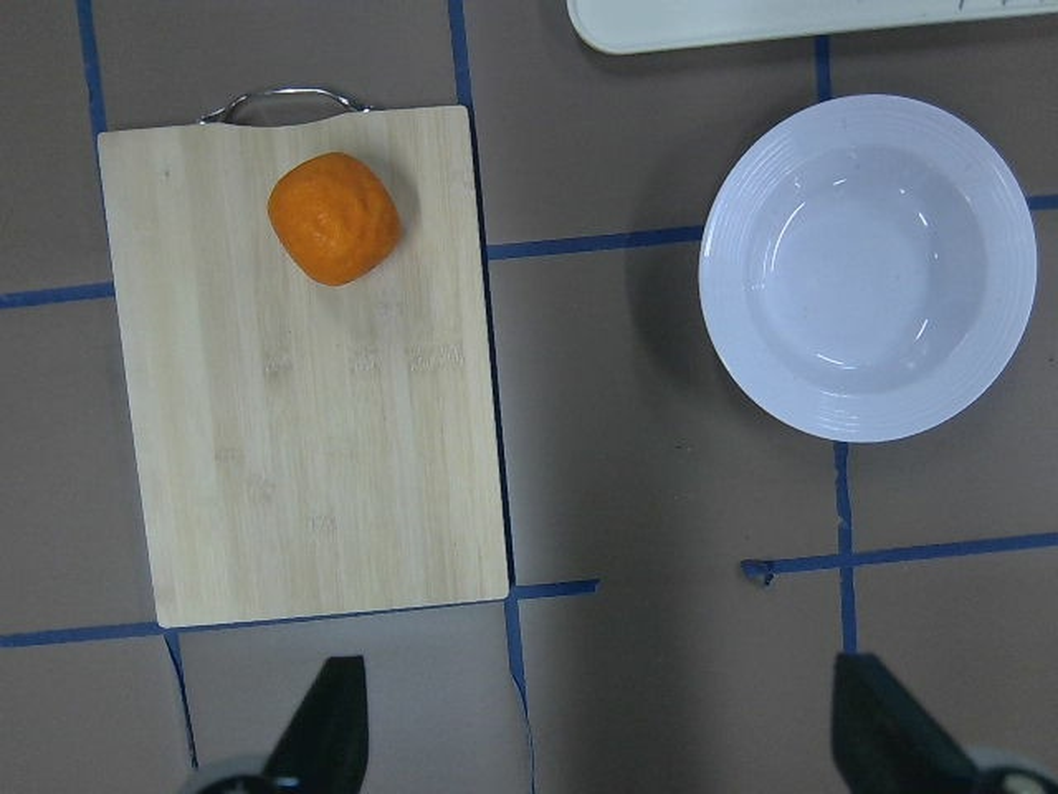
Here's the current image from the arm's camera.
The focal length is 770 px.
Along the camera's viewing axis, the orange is 17.0in out.
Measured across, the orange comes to 2.7in.
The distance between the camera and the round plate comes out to 20.5in.
